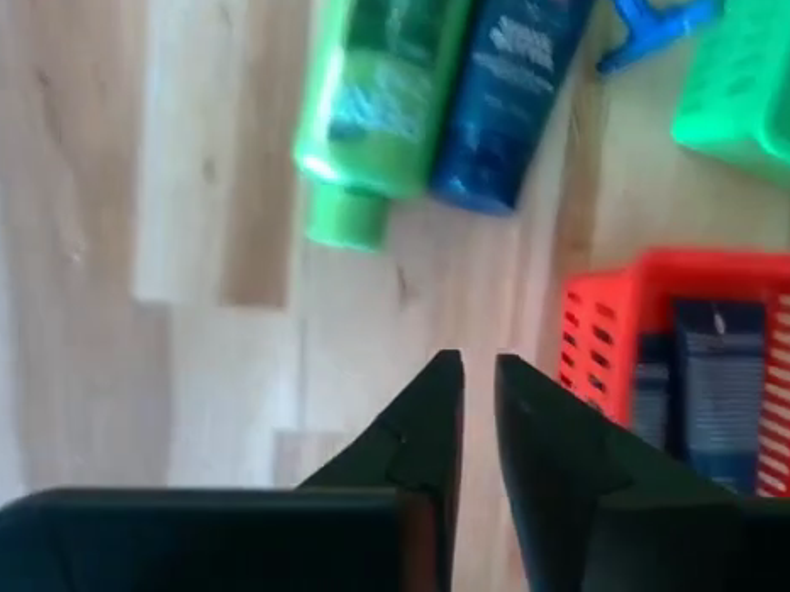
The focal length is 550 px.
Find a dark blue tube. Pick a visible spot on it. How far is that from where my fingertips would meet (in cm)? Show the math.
Where the fingertips would meet: pixel (479, 387), depth ~ 11.0 cm
Dark blue tube: pixel (514, 80), depth ~ 16.1 cm
Ahead = object depth - fingertip depth = 16.1 - 11.0 = 5.1 cm
Right of the fingertips ~ 1.5 cm
Down from the fingertips ~ -8.1 cm
Straight-line distance = sqrt(ahead**2 + right**2 + down**2) = sqrt(5.1**2 + 1.5**2 + (-8.1)**2) = 9.7 cm
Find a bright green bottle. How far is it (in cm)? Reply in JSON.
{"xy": [378, 100], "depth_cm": 15.1}
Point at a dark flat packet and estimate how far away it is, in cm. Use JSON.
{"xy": [717, 389], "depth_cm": 19.7}
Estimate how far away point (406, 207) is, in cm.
18.1
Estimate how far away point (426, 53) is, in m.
0.154
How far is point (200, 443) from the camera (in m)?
0.175
